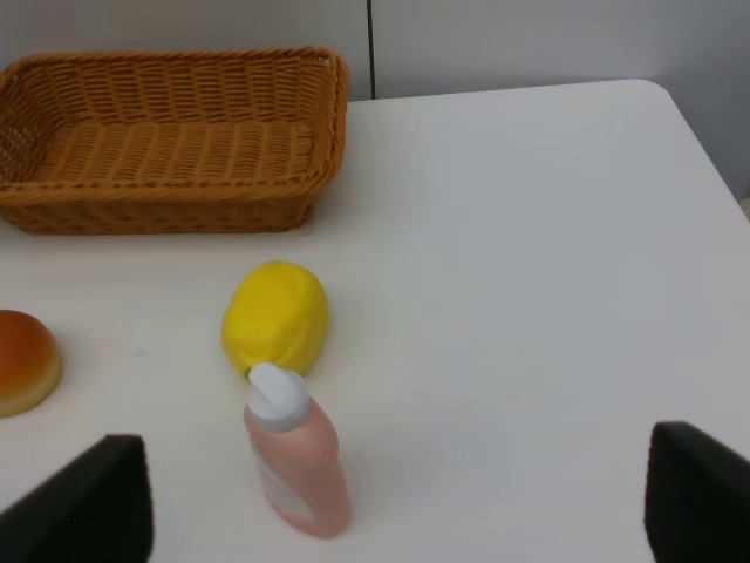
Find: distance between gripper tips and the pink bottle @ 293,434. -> 21.8 centimeters
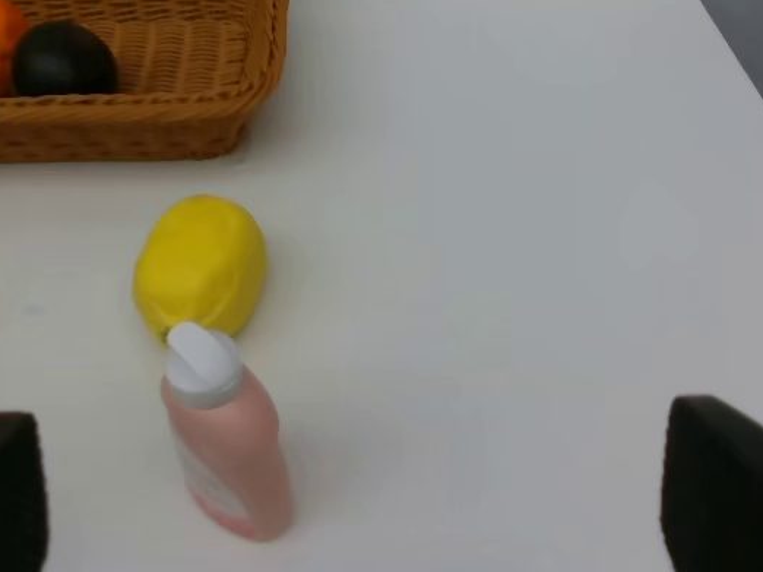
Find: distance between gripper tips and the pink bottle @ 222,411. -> 21.8 centimeters
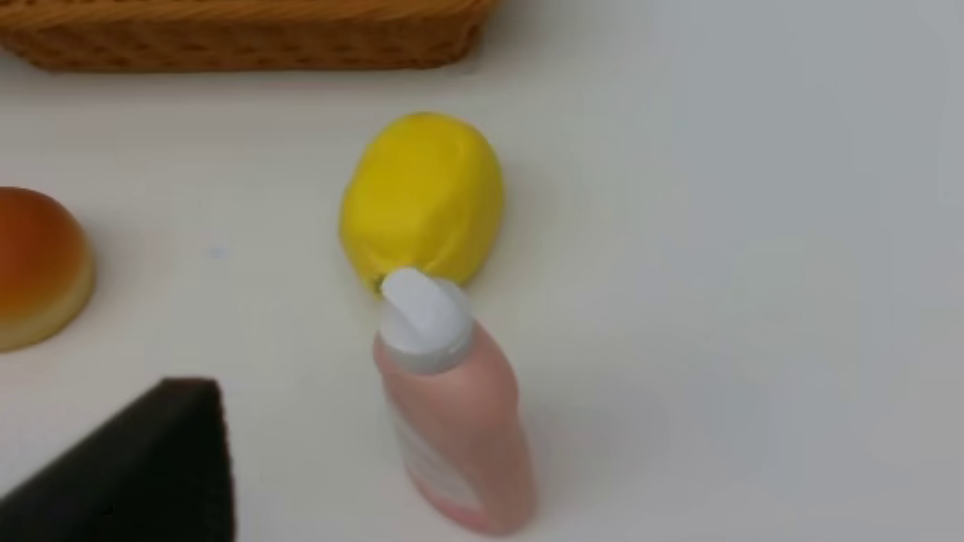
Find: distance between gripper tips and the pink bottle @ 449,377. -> 21.8 centimeters
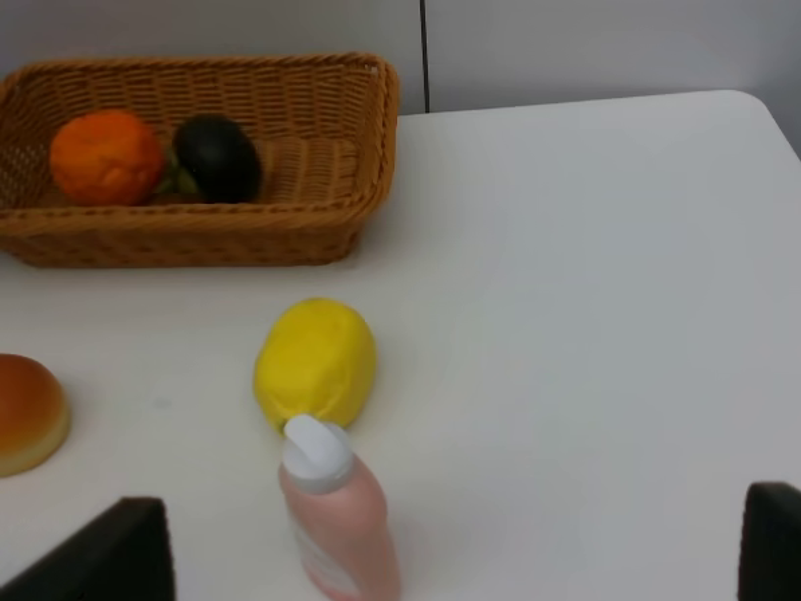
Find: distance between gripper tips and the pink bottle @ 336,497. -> 21.8 centimeters
